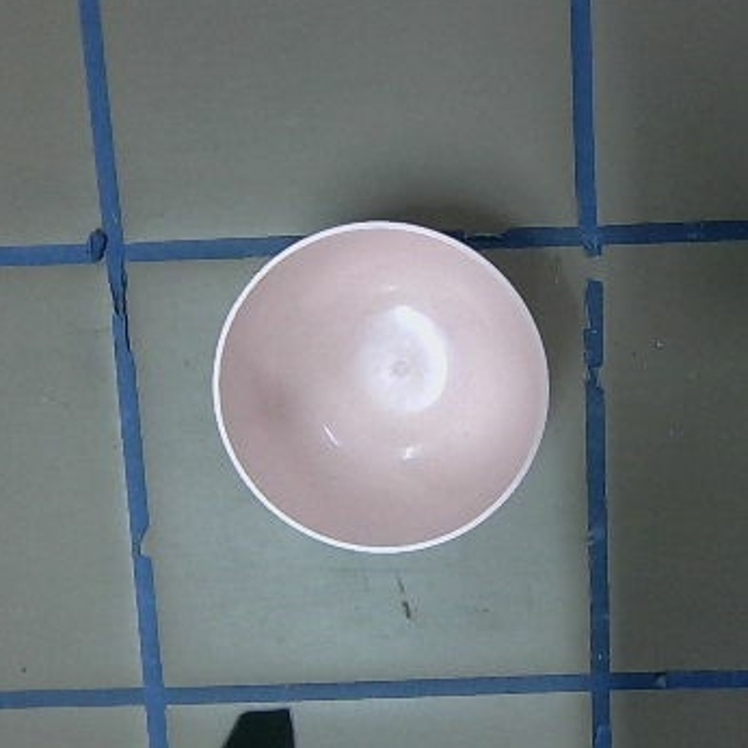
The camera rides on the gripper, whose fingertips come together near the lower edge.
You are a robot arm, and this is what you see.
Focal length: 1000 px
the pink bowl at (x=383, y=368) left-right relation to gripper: left
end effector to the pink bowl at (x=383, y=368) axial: 13.6 in
